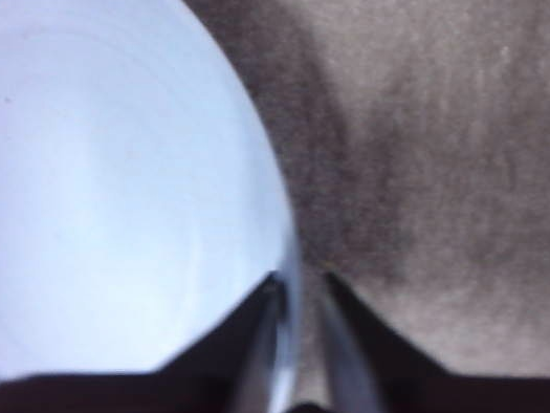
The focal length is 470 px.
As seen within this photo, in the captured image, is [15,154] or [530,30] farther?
[15,154]

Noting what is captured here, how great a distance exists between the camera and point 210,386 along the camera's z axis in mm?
63

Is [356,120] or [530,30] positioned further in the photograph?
[356,120]

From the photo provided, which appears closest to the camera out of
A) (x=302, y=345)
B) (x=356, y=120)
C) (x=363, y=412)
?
(x=363, y=412)

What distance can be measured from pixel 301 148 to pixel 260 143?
13 mm

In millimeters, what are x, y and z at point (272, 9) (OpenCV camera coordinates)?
(-1, -55, 131)

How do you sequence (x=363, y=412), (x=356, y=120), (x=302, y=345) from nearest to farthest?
(x=363, y=412), (x=356, y=120), (x=302, y=345)

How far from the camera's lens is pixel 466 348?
0.418 ft

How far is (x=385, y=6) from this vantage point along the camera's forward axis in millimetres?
119

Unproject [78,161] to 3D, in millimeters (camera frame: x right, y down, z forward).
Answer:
(-64, -15, 158)

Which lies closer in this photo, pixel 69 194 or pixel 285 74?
pixel 285 74

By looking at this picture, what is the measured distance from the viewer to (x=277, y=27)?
131 mm

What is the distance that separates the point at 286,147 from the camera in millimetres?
137

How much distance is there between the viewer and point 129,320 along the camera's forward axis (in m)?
0.163

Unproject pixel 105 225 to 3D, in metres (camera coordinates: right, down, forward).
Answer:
(-0.056, 0.006, 0.159)

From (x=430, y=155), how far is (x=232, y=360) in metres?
0.073

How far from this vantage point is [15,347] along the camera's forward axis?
0.178 meters

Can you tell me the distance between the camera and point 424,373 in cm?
8.0

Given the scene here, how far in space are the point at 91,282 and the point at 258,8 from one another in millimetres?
105

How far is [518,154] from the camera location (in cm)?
11.3

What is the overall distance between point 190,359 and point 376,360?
0.033 meters

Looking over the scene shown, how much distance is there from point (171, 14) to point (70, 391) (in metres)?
0.115

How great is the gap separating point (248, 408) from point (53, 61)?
0.125 meters
